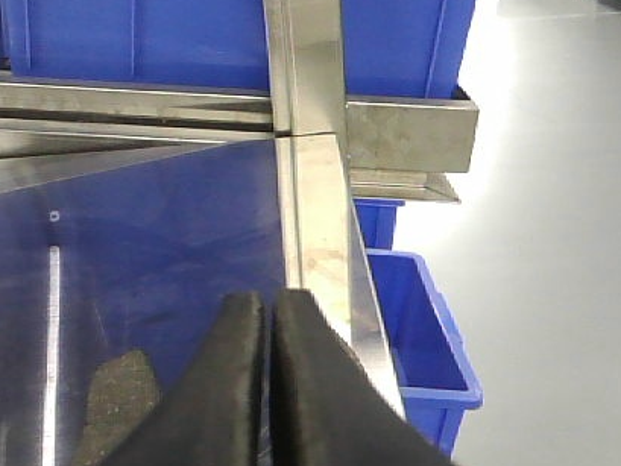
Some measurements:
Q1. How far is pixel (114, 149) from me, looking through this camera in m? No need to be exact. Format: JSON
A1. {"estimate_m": 0.7}

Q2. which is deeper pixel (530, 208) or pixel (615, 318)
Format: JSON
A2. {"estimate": "pixel (530, 208)"}

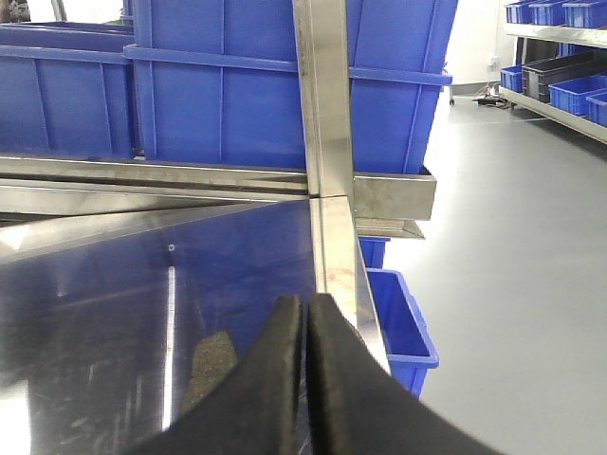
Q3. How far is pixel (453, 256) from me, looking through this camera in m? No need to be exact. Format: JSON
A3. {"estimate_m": 2.2}

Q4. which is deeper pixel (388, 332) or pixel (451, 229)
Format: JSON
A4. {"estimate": "pixel (451, 229)"}

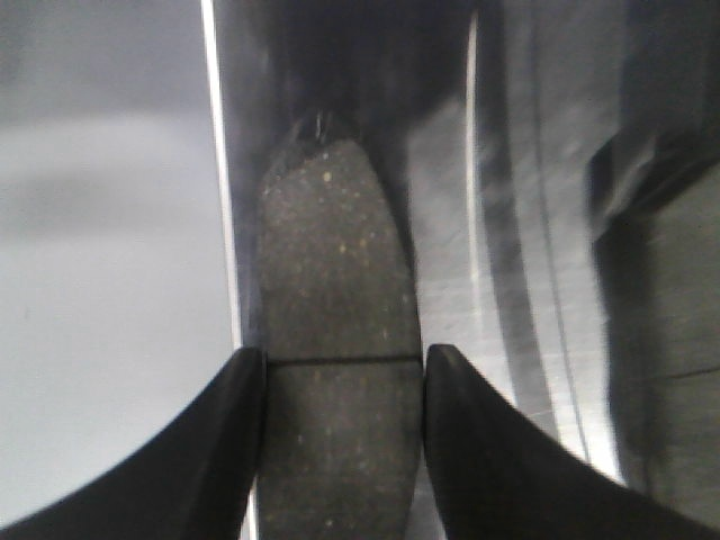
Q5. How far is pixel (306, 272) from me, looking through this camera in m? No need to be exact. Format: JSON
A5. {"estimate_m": 0.1}

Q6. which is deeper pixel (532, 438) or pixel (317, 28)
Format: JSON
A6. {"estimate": "pixel (317, 28)"}

